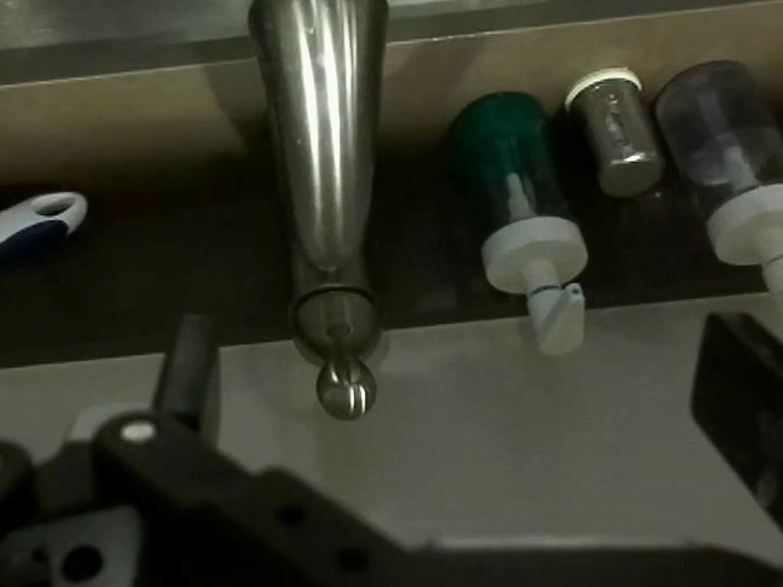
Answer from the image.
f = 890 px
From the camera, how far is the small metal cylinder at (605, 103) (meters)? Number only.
0.541
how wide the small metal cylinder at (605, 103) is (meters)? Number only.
0.037
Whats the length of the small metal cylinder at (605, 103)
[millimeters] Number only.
81
